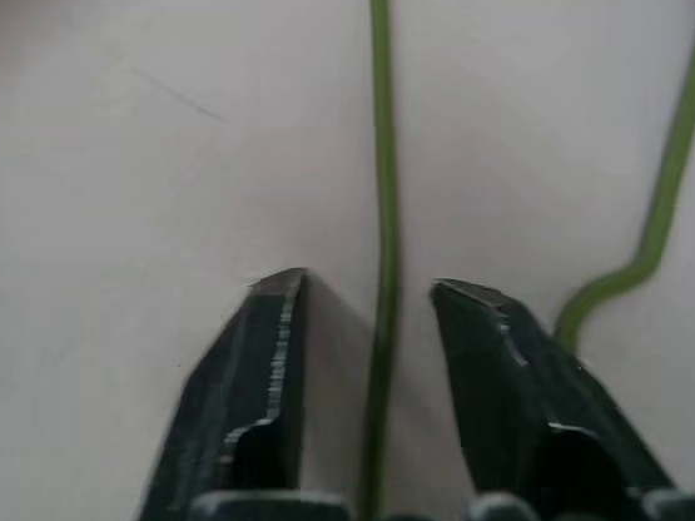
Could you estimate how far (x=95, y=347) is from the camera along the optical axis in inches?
3.93

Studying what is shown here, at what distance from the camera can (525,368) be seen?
66mm

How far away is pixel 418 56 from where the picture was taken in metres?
0.11

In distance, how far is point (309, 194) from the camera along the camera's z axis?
0.11 m

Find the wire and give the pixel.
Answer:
(378, 154)

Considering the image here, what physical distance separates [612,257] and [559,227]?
1.3cm

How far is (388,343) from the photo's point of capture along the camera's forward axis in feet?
0.33

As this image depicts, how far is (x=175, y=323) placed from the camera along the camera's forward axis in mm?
101

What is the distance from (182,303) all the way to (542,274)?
75mm

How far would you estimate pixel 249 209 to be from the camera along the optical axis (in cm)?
10.6

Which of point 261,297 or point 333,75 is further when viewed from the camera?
point 333,75

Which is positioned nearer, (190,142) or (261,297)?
(261,297)

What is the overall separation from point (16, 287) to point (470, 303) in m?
0.09

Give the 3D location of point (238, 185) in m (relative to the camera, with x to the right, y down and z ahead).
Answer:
(-0.024, -0.016, 0.108)

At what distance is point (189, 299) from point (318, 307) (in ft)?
0.09

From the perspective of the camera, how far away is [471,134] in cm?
11.0

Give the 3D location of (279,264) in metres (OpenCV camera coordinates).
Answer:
(-0.014, 0.001, 0.103)

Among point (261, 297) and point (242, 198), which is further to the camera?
point (242, 198)
